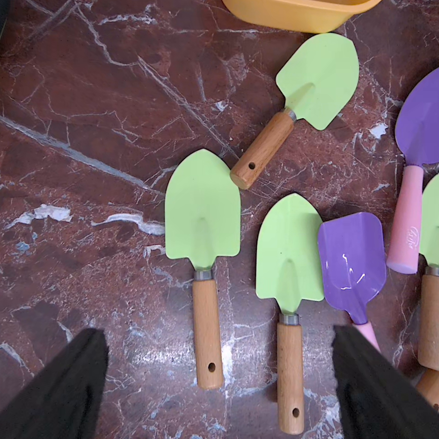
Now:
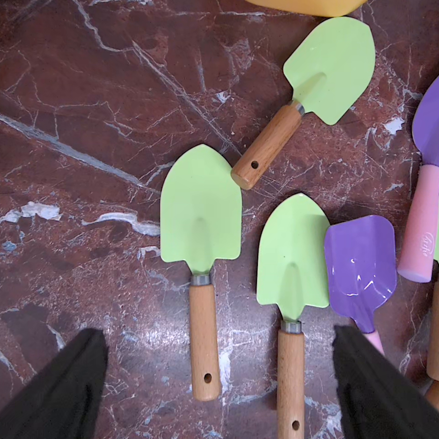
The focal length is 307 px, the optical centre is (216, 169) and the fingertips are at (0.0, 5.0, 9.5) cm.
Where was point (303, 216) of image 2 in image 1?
[297, 215]
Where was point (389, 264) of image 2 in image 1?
[379, 258]
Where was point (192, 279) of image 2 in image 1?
[195, 275]
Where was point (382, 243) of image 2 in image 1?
[372, 239]
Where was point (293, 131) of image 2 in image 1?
[286, 136]
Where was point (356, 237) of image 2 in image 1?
[347, 232]
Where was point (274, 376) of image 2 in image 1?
[274, 368]
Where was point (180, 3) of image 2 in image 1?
[181, 22]
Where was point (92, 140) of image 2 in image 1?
[101, 147]
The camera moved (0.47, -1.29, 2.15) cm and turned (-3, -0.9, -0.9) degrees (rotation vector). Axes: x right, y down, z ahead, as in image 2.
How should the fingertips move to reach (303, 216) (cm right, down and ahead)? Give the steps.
Match in image 1: (297, 215)
Lens distortion: small
With the camera's turn undone = (297, 215) rotated by (3, 0.9, 0.9) degrees = (301, 200)
Parallax in y = 200 - 216 = -16 px
Pixels from centre = 200 - 169 = 31 px
Depth = (focal length × move down - pixels from centre × move ahead) / parallax = (307 × (-1.29) - 31 × 2.15) / (-16) = (-396.03 - 66.65) / (-16) = -462.68 / (-16) = 28.9 cm
Right of the camera ≈ 8.1 cm
Down from the camera ≈ 4.1 cm
From the fingertips = (right, down, depth) - fingertips = (8.1, 4.1, 28.9) - (0.0, 5.0, 9.5) = (8.1, -0.9, 19.4) cm
Would the fingertips close on that exact spot? no
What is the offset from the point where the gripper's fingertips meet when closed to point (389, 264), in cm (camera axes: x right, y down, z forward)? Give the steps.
Match in image 1: (379, 258)
Lens distortion: small
With the camera's turn undone = (379, 258) rotated by (3, 0.9, 0.9) degrees = (382, 244)
Parallax in y = 244 - 264 = -20 px
Pixels from centre = 244 - 169 = 75 px
Depth = (focal length × move down - pixels from centre × move ahead) / parallax = (307 × (-1.29) - 75 × 2.15) / (-20) = (-396.03 - 161.25) / (-20) = -557.28 / (-20) = 27.9 cm
Right of the camera ≈ 15.7 cm
Down from the camera ≈ 8.1 cm
From the fingertips = (right, down, depth) - fingertips = (15.7, 8.1, 27.9) - (0.0, 5.0, 9.5) = (15.7, 3.1, 18.4) cm
Would the fingertips close on that exact spot? no
